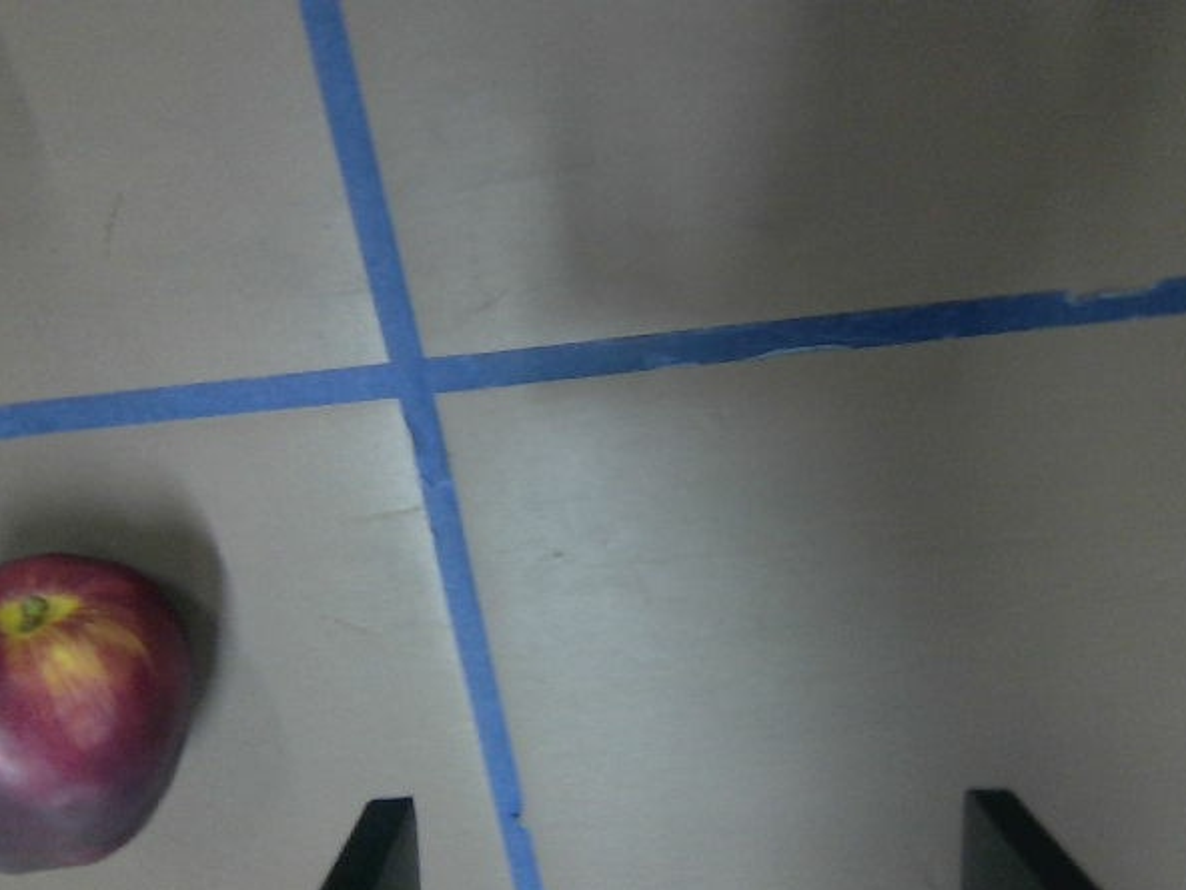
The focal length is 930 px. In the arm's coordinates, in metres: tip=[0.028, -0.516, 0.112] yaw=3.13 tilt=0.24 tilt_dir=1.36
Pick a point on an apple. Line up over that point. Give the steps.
Apple: pixel (79, 666)
Spot straight below the gripper: (675, 543)
Gap right in the image ≈ -0.150 m
Gap up in the image ≈ -0.011 m
Image right, in the arm's axes = (cos(yaw), sin(yaw)) = (cos(3.13), sin(3.13)) = (-1.000, 0.012)
Image up, in the arm's axes = (-sin(yaw), cos(yaw)) = (-0.012, -1.000)
Move = gap right * image right + gap up * image up = -0.150 * (-1.000, 0.012) + (-0.011) * (-0.012, -1.000) = (0.150, 0.009) m
New position = tip + move = (0.028, -0.516) + (0.150, 0.009) = (0.178, -0.507) m
Distance to move = sqrt(0.150^2 + 0.009^2) = 0.150 m
Lined up before moving (within 0.02 m)? 0.150 >= 0.02, so no
